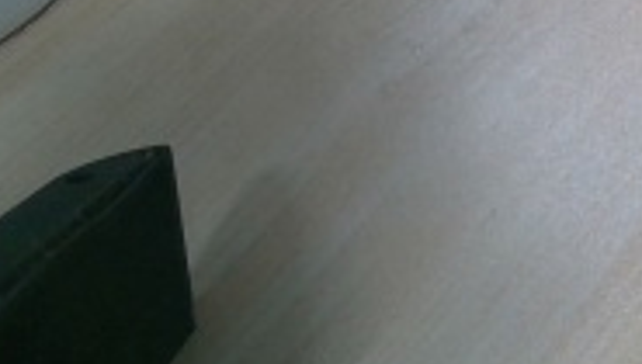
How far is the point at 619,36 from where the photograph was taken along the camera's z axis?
0.108 metres

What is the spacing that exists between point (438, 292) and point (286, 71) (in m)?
0.041

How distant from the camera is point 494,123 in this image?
4.19 inches

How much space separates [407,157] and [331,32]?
0.081 feet

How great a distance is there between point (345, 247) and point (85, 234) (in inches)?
1.54

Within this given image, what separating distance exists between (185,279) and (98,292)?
0.61 inches

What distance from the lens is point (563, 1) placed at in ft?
0.369

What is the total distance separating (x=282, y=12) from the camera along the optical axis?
0.120 metres

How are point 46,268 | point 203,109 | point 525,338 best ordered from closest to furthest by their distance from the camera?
point 46,268 < point 525,338 < point 203,109

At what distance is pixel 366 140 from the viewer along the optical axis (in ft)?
0.358

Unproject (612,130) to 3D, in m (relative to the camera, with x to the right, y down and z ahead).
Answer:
(0.042, -0.007, 0.103)

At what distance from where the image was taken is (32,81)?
0.122m

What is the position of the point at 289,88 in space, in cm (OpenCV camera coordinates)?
(-0.4, -1.4, 11.5)

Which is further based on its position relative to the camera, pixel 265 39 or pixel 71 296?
pixel 265 39

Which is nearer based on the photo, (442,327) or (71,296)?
(71,296)

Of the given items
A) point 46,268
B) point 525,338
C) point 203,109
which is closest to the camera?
point 46,268

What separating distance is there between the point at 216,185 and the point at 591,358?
5.6cm

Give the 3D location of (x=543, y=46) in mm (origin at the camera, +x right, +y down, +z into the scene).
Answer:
(34, -21, 110)

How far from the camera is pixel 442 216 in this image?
10.3 cm

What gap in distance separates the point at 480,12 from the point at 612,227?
0.040 m

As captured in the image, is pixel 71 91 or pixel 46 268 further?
pixel 71 91

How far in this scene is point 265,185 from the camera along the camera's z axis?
0.358 feet

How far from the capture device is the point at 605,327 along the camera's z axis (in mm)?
93
